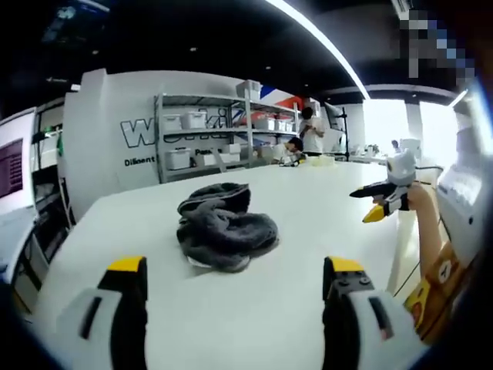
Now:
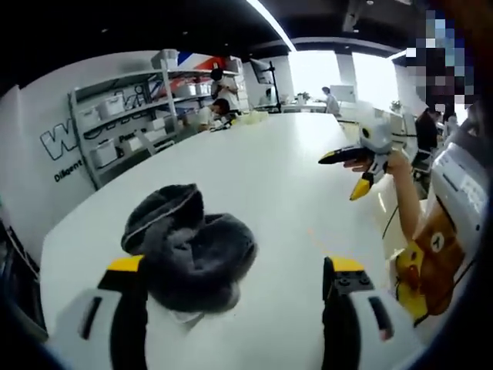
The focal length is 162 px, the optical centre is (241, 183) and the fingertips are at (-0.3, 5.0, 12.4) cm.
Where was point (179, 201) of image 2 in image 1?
[232, 192]
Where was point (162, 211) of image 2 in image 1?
[218, 195]
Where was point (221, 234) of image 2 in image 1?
[253, 222]
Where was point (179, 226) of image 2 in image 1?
[226, 208]
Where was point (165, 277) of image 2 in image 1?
[200, 232]
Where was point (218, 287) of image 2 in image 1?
[234, 252]
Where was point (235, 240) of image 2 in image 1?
[262, 227]
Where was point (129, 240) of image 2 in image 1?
[186, 205]
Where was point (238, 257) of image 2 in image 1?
[259, 238]
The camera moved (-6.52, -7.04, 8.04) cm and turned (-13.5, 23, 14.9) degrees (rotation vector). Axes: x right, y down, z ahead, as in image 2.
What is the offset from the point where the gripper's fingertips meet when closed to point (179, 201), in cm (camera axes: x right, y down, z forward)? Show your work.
In image 1: (232, 192)
Lens distortion: small
Without the rotation = (232, 192) rotated by (13.5, -23, -14.9) degrees = (159, 164)
Disparity in y = 164 - 201 = -37 px
Pixels from centre = 164 - 183 = -19 px
Depth = (focal length * move down - pixels from centre * move ahead) / disparity = (162 * (-7.04) - (-19) * 8.04) / (-37) = (-1140.48 - (-152.76)) / (-37) = -987.72 / (-37) = 26.7 cm
Right of the camera ≈ -10.8 cm
Down from the camera ≈ 3.1 cm
From the fingertips = (right, down, depth) - fingertips = (-10.8, 3.1, 26.7) - (-0.3, 5.0, 12.4) = (-10.5, -1.9, 14.3) cm
Would the fingertips close on that exact spot? no
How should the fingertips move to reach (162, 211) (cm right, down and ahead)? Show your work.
In image 1: (218, 195)
Lens distortion: small
Without the rotation = (218, 195) rotated by (13.5, -23, -14.9) degrees = (143, 171)
Disparity in y = 171 - 211 = -40 px
Pixels from centre = 171 - 183 = -12 px
Depth = (focal length * move down - pixels from centre * move ahead) / disparity = (162 * (-7.04) - (-12) * 8.04) / (-40) = (-1140.48 - (-96.48)) / (-40) = -1044 / (-40) = 26.1 cm
Right of the camera ≈ -14.2 cm
Down from the camera ≈ 5.0 cm
From the fingertips = (right, down, depth) - fingertips = (-14.2, 5.0, 26.1) - (-0.3, 5.0, 12.4) = (-13.9, 0.0, 13.7) cm
Would the fingertips close on that exact spot? no
